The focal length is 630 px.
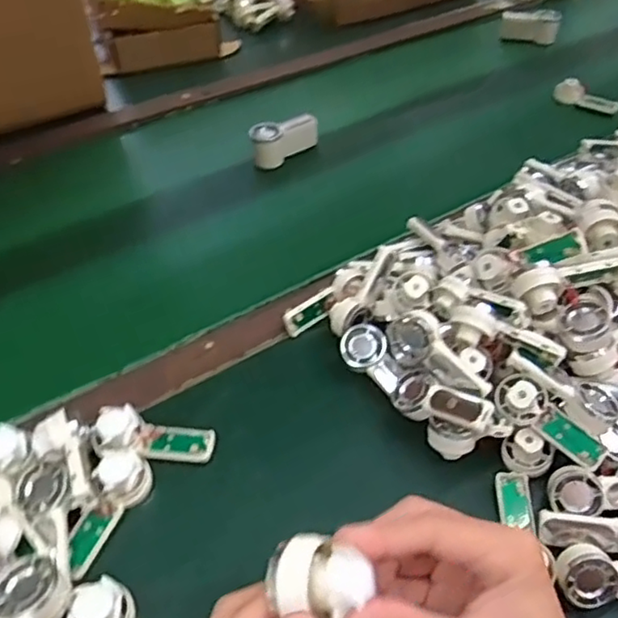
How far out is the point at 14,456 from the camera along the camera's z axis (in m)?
0.483

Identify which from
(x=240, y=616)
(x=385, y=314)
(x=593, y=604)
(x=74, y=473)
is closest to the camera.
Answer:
(x=240, y=616)

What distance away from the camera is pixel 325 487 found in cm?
54.2

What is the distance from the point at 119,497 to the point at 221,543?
92 millimetres

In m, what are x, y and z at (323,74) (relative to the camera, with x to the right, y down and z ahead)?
(0.031, -0.432, 1.170)

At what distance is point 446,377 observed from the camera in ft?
1.635

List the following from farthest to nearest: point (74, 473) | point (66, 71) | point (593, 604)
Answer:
1. point (66, 71)
2. point (74, 473)
3. point (593, 604)

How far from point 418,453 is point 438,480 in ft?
0.092

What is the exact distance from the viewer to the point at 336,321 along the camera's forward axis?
0.587 metres

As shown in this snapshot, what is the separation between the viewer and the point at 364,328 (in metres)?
0.558

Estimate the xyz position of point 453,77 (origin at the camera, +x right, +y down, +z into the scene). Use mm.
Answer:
(242, -384, 1037)

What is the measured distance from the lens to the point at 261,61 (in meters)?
1.097

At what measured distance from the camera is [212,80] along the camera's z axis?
1.060 meters

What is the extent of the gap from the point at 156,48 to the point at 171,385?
618 mm

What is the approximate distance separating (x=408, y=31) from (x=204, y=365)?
83.6 cm

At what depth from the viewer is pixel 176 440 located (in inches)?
20.22

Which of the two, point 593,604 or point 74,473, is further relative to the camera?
point 74,473

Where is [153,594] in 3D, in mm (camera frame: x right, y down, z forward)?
(-114, 212, 472)

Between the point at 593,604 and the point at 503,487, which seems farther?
the point at 503,487

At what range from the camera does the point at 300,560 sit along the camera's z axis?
0.272m

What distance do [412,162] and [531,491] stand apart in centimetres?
75.7

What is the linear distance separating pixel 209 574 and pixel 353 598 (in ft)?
0.888

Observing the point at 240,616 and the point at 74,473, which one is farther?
the point at 74,473
